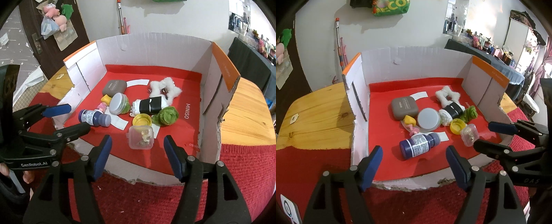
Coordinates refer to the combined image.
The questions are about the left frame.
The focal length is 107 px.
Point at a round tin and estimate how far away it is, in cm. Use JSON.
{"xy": [118, 103], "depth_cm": 17.8}
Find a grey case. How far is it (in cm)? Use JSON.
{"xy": [113, 88], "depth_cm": 21.9}
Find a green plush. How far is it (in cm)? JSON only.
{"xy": [166, 115], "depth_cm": 14.3}
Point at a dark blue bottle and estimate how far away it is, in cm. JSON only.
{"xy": [94, 118], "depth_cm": 16.6}
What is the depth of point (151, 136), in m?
0.140
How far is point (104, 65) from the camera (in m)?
0.281
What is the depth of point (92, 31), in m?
1.079
